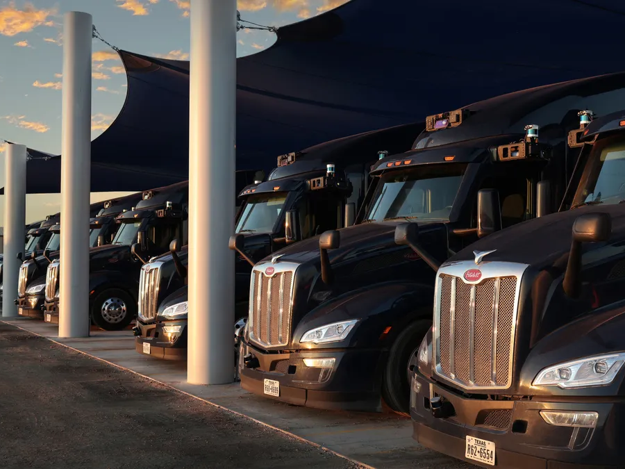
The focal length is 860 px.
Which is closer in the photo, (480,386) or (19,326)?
(480,386)

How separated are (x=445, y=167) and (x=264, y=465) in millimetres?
3949

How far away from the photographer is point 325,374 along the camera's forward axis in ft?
24.5

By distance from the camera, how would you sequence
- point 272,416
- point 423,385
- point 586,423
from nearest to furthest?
point 586,423
point 423,385
point 272,416

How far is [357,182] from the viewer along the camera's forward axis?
1161 cm

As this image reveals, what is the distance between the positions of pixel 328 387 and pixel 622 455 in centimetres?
317

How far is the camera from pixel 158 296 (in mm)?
12212

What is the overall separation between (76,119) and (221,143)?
22.5 feet

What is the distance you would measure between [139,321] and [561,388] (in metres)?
8.44

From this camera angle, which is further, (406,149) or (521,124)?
(406,149)

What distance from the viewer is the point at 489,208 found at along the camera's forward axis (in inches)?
276

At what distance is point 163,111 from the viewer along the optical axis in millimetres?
23118

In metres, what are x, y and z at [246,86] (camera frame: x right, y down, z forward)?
(-1.55, -3.50, 20.43)

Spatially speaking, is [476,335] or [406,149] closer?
[476,335]

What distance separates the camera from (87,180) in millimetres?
16019

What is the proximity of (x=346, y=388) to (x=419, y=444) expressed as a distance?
3.19ft

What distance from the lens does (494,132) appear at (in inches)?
358

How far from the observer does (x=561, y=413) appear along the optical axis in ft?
15.9

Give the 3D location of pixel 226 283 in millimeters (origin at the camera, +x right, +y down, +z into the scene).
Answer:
(-995, 560, 9964)

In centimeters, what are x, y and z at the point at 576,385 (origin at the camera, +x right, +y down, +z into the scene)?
(149, 85, 483)

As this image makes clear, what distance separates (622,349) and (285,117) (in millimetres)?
18070

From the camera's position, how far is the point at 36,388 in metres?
9.93

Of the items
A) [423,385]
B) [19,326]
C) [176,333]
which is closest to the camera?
[423,385]
